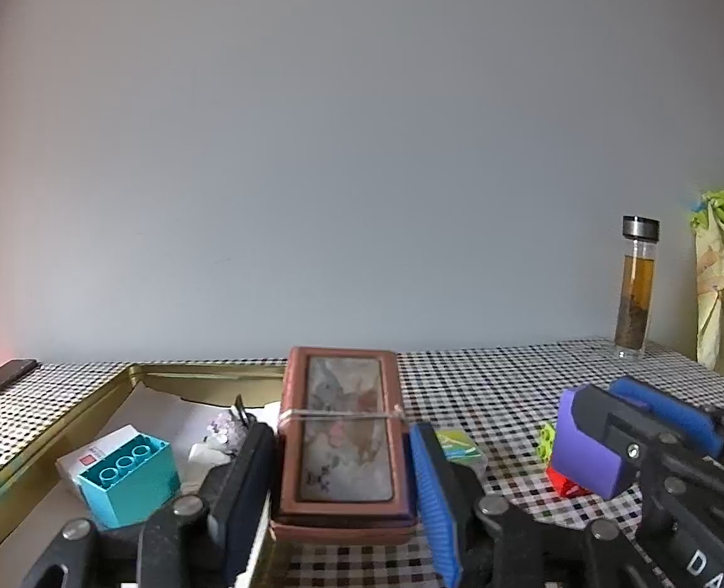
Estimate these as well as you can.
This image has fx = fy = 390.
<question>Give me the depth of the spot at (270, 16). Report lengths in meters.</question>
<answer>0.429</answer>
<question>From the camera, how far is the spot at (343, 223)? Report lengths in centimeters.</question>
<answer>49.7</answer>
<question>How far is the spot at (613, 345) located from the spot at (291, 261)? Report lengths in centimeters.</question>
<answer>53.0</answer>
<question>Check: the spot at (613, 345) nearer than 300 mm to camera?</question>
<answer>No.</answer>
